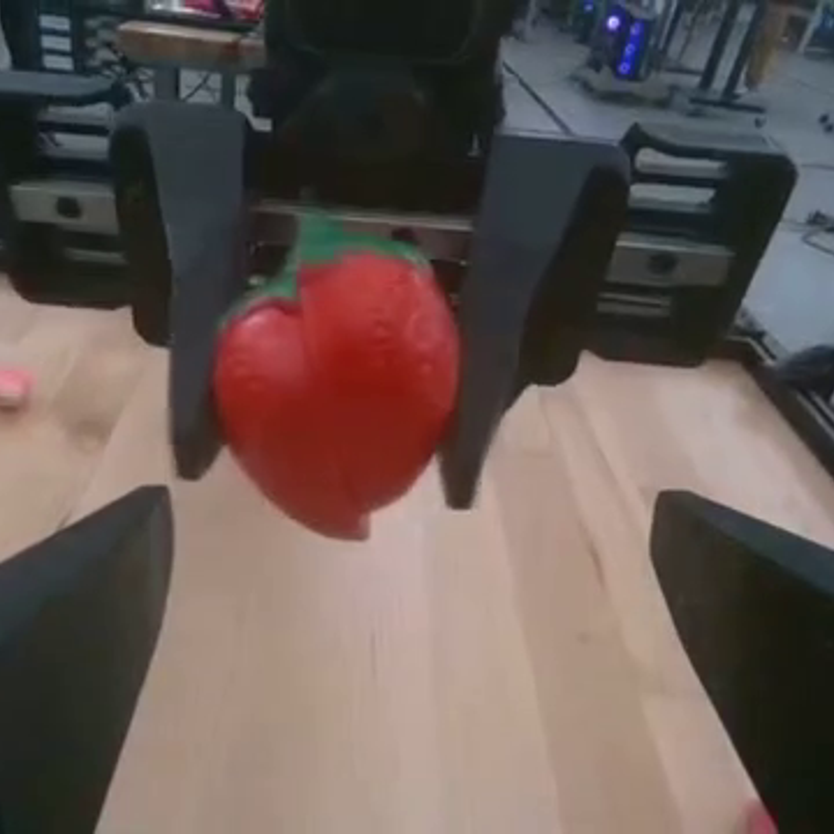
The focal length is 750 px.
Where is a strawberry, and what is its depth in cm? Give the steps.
Pixel: (334, 397)
Edges: (255, 485), (426, 259)
Size in pixels = √((426 − 255)² + (485 − 259)²) = 283 px
Physical size ≈ 4.7 cm
Depth = focal length × physical size ÷ size in pixels = 750 × 4.7 ÷ 283 = 12.5 cm
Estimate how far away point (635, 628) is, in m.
0.38
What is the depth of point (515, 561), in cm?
41.6
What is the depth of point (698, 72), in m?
4.77
